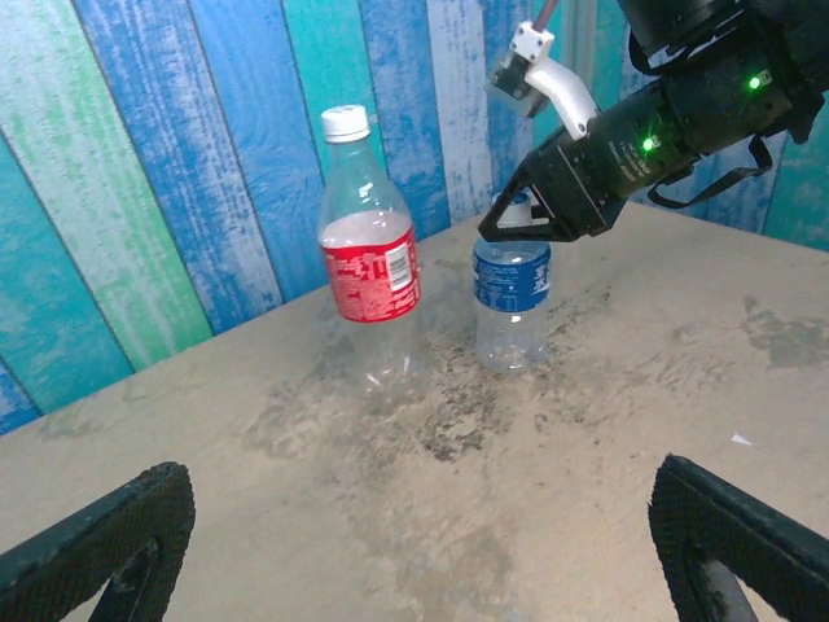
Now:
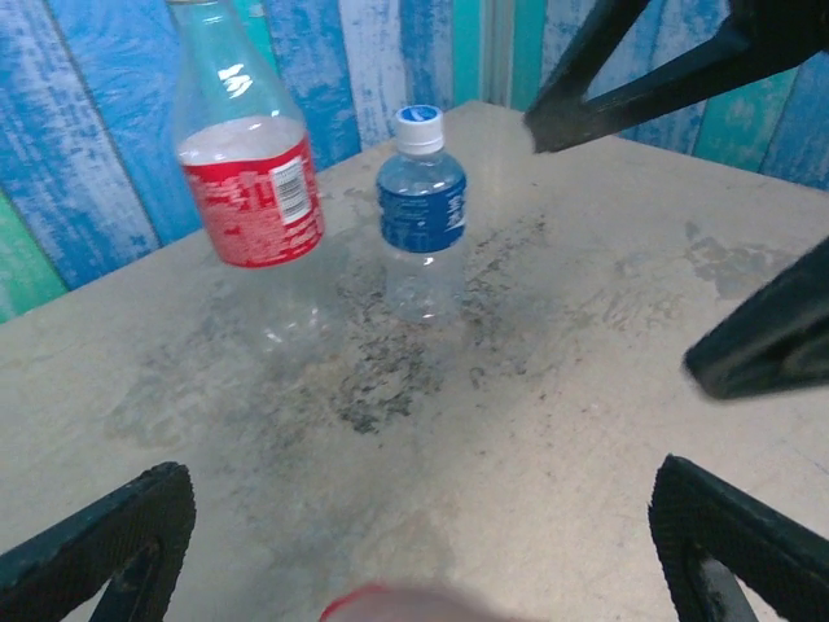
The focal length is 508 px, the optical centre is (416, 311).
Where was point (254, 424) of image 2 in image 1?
[356, 447]
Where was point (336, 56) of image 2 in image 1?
[433, 150]
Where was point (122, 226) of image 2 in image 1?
[257, 285]
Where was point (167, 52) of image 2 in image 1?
[304, 154]
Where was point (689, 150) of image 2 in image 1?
[759, 229]
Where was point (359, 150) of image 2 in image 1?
[448, 226]
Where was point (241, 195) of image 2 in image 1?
[362, 269]
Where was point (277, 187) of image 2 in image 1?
[389, 264]
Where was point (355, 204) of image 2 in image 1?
[443, 272]
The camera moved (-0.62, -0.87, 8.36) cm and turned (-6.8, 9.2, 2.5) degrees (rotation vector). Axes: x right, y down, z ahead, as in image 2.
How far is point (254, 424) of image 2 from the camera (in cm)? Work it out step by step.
Match in image 1: (356, 447)
Lens distortion: small
With the camera's turn undone = (356, 447) rotated by (6.8, -9.2, -2.5) degrees = (278, 391)
Disparity in y = 391 − 424 = -33 px
Pixels from centre = 391 − 311 = 80 px
Depth = (focal length × move down − pixels from centre × move ahead) ÷ disparity = (508 × (-0.87) − 80 × 8.36) ÷ (-33) = (-441.96 − 668.8) ÷ (-33) = -1110.76 ÷ (-33) = 33.7 cm
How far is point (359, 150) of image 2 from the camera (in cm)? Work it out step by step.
Match in image 1: (448, 226)
Lens distortion: small
With the camera's turn undone = (448, 226) rotated by (6.8, -9.2, -2.5) degrees = (361, 162)
Disparity in y = 162 − 150 = 12 px
Pixels from centre = 162 − 311 = -149 px
Depth = (focal length × move down − pixels from centre × move ahead) ÷ disparity = (508 × (-0.87) − (-149) × 8.36) ÷ 12 = (-441.96 − (-1245.64)) ÷ 12 = 803.68 ÷ 12 = 67.0 cm
